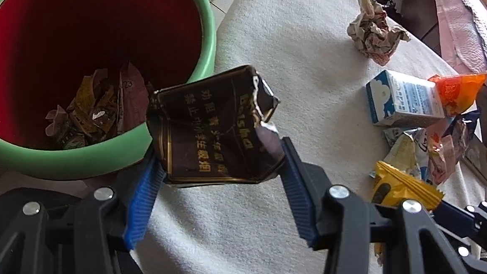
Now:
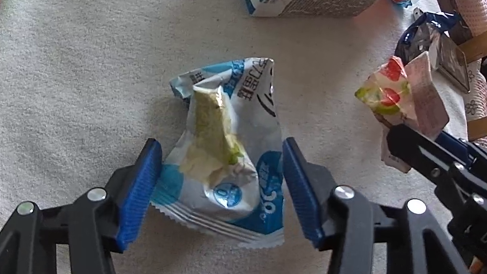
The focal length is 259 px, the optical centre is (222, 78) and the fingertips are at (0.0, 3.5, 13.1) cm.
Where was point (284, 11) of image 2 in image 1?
[392, 123]
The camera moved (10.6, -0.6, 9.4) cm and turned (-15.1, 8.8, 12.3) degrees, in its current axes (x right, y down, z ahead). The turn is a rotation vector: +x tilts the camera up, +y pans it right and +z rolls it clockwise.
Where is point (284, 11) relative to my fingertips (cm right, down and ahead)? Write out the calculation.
Match in image 1: (392, 123)
Lens distortion: too large to triangulate
Estimated depth ≈ 17.1 cm
Right of the camera ≈ 4.3 cm
Down from the camera ≈ -4.7 cm
From the fingertips = (right, down, depth) - fingertips = (4.3, -4.7, 17.1) - (0.0, 3.5, 13.1) = (4.3, -8.2, 4.0) cm
Is that point where the fingertips would close? no
